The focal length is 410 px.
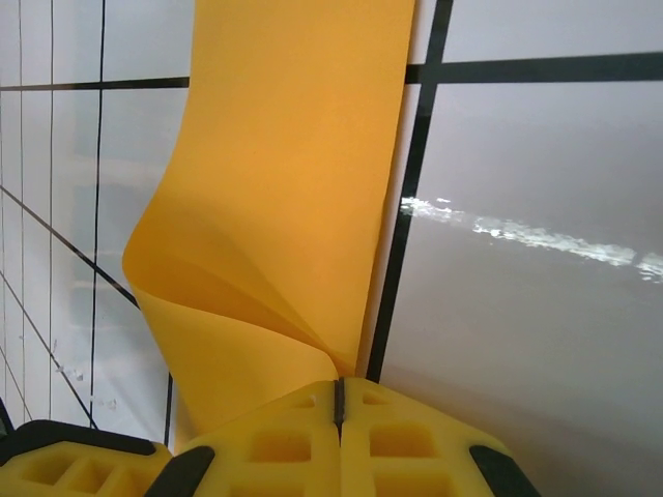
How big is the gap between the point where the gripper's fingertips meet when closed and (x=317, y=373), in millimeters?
15

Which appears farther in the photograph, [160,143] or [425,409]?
[160,143]

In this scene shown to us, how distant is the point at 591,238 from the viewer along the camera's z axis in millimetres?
66

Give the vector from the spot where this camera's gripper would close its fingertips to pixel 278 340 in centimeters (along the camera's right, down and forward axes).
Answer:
(-1.7, -1.0, 2.1)

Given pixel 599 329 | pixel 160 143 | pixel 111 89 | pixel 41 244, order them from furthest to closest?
pixel 41 244 → pixel 111 89 → pixel 160 143 → pixel 599 329

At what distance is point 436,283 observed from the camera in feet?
0.28

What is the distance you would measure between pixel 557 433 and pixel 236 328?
0.09 metres

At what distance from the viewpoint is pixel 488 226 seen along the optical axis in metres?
0.08

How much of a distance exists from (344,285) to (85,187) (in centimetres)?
21.0

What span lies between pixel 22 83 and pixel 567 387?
0.44 metres

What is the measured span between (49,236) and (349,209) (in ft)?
0.99

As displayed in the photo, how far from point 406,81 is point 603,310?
0.191ft

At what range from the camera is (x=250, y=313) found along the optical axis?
0.13 m

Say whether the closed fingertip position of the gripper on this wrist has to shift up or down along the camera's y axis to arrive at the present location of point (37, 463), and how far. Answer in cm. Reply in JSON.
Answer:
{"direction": "down", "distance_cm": 2.1}

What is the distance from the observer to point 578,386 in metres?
0.07

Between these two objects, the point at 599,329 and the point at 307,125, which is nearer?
the point at 599,329

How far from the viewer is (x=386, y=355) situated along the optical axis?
9.5cm

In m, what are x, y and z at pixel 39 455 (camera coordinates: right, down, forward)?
(-0.078, 0.054, 0.109)

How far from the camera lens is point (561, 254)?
69 millimetres

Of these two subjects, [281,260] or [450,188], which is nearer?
[450,188]

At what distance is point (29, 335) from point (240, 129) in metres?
0.37

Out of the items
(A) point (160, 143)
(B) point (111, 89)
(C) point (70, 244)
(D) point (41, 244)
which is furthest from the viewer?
(D) point (41, 244)

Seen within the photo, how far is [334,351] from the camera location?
0.342ft

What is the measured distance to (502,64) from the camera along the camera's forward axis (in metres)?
0.07

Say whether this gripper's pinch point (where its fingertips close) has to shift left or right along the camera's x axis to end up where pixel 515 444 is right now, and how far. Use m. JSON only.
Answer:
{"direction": "right", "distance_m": 0.032}

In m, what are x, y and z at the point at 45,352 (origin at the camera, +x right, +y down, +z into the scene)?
(-0.236, 0.082, 0.335)

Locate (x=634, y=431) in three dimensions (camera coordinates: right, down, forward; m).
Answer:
(0.047, 0.028, 0.063)
